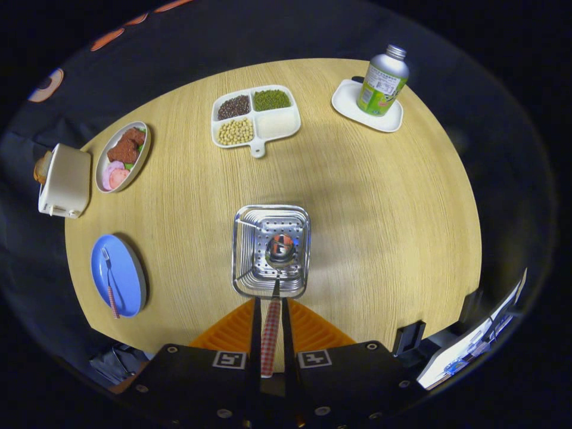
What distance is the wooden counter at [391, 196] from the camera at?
0.281 metres.
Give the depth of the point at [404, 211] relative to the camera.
0.276 metres.
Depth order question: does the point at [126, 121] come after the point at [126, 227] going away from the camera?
Yes.
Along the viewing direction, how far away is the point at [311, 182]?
0.292 metres.
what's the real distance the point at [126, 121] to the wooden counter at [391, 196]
0.702 metres.
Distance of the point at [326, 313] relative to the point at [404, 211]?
0.224 metres.
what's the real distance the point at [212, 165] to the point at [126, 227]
0.251 metres.
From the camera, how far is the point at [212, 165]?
0.310 metres.
